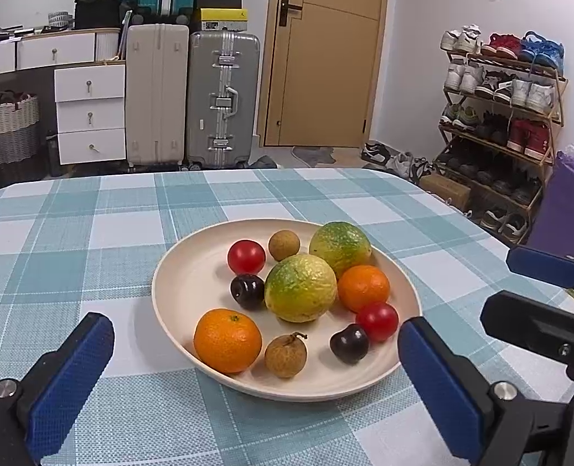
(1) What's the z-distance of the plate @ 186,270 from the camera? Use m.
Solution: 0.331 meters.
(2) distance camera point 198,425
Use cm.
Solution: 20.1 centimeters.
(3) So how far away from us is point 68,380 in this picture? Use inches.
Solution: 2.5 inches.
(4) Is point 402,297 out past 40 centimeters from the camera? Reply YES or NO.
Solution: NO.
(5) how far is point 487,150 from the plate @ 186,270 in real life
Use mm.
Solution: 2235 millimeters.
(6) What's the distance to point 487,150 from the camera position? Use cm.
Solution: 193.5 centimeters.
